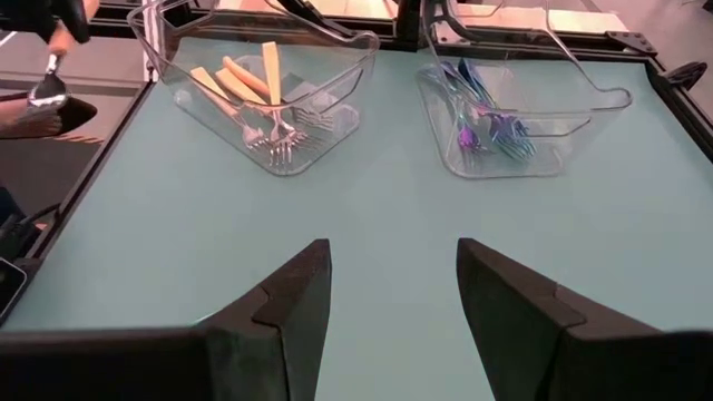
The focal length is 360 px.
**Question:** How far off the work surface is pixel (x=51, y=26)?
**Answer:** 18.3 cm

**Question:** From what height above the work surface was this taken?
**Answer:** 31.0 cm

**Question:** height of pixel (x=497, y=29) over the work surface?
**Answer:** 2.0 cm

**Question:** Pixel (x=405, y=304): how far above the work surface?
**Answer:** 0.0 cm

